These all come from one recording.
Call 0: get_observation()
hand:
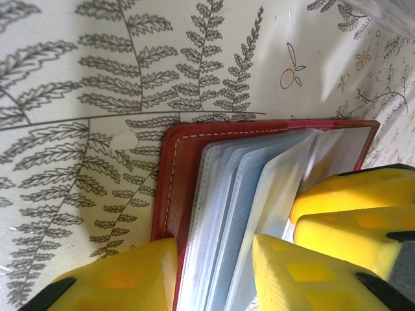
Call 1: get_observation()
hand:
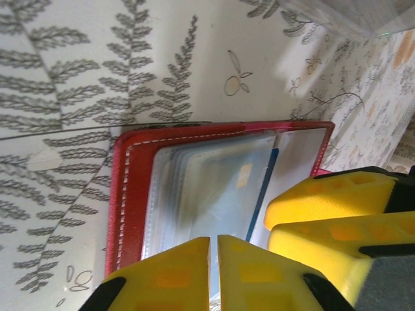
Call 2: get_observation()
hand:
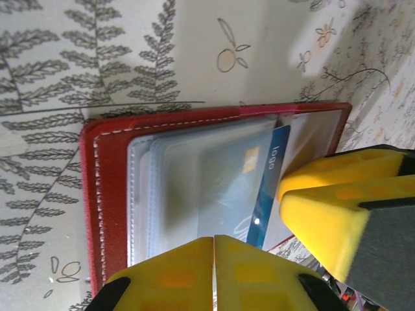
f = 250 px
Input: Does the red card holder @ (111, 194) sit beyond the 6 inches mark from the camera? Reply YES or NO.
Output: NO.
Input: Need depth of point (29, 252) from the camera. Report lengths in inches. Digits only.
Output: 2.8
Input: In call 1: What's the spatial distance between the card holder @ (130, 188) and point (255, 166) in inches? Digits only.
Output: 2.4
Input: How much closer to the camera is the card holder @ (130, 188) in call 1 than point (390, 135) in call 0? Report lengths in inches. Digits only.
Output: 6.1
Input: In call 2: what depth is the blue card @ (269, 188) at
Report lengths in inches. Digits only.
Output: 5.2
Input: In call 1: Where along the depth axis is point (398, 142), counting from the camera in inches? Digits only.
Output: 21.4
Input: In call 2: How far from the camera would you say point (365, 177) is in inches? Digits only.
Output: 5.2
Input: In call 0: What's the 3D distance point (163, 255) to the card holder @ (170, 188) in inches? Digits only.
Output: 0.8
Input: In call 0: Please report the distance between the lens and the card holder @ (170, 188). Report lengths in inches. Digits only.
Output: 3.2
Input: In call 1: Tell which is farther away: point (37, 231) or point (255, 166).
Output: point (255, 166)
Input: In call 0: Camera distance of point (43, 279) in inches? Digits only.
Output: 2.7
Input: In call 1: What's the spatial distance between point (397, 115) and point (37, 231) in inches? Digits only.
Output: 19.0
